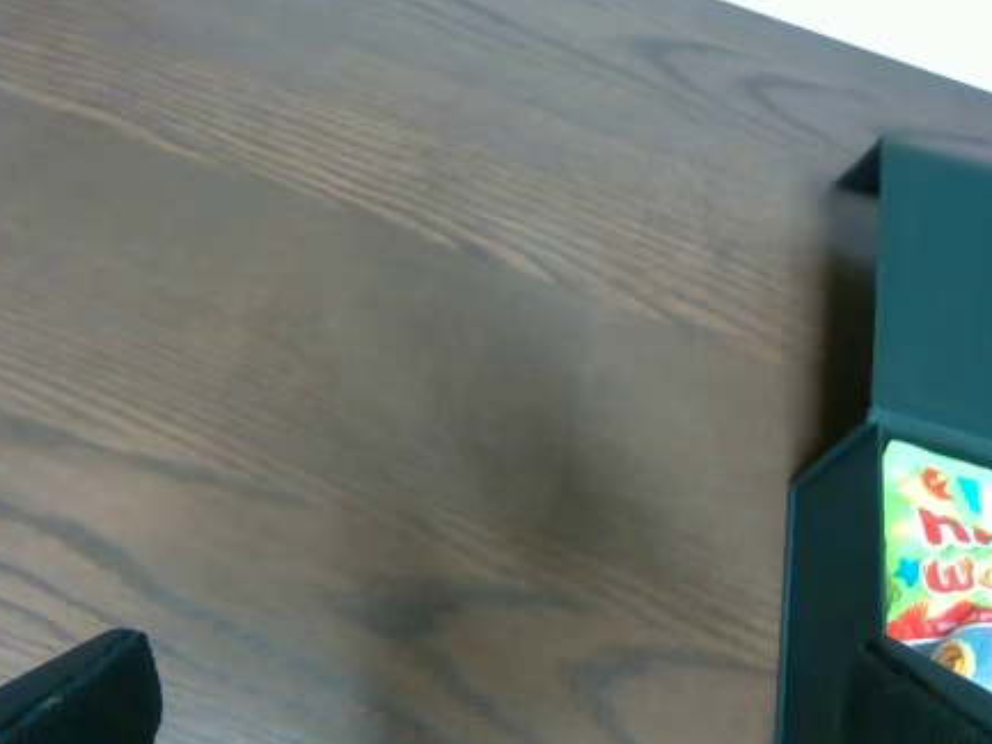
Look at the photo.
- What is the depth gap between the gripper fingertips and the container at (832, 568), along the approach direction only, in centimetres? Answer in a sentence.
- The fingertips would come level with the container at (832, 568) after a forward move of 20.5 cm.
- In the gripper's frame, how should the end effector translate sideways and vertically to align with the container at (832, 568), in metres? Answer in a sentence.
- In gripper coordinates, pointing the fingers straight at the container at (832, 568) calls for a shift of 0.156 m right and 0.144 m down.
